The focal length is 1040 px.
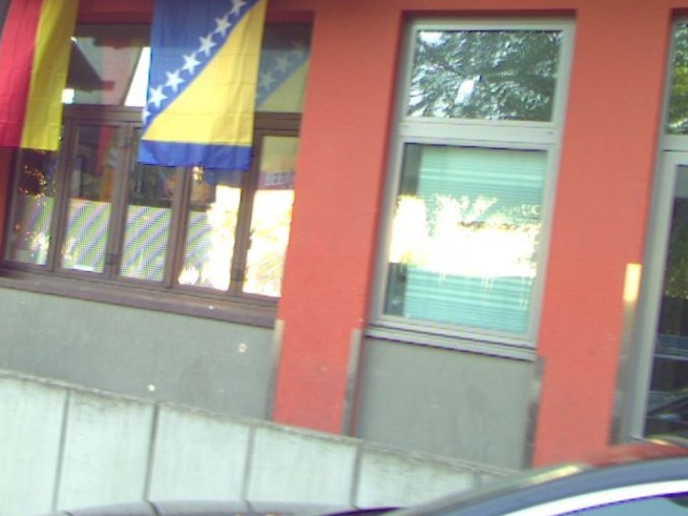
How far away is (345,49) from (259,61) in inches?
22.9

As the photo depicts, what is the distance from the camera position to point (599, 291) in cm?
649

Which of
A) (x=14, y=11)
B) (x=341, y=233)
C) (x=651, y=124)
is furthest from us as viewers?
(x=14, y=11)

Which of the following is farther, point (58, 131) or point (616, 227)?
point (58, 131)

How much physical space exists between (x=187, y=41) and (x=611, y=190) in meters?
3.02

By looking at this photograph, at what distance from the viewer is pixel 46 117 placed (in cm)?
778

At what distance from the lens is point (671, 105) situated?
6569mm

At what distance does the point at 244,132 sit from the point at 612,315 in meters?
2.62

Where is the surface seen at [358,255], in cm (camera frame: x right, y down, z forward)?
(8, -1, 697)

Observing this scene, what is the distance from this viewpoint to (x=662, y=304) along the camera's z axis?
652 cm

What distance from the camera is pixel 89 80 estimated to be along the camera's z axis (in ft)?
45.2

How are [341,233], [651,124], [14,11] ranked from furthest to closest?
1. [14,11]
2. [341,233]
3. [651,124]

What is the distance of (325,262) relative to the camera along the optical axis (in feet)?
23.1

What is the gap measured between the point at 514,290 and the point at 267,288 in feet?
5.90

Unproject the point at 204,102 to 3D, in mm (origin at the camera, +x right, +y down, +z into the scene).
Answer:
(-987, -1054, 7237)

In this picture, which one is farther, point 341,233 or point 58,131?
point 58,131

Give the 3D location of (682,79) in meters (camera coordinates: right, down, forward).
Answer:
(1.96, -1.02, 6.57)

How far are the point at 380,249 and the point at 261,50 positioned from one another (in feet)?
5.05

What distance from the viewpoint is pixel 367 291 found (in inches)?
274

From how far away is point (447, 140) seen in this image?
6991mm

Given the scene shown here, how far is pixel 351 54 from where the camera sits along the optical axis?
7108 millimetres

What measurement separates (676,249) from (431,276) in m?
1.47

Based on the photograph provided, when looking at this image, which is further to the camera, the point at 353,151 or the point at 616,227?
the point at 353,151
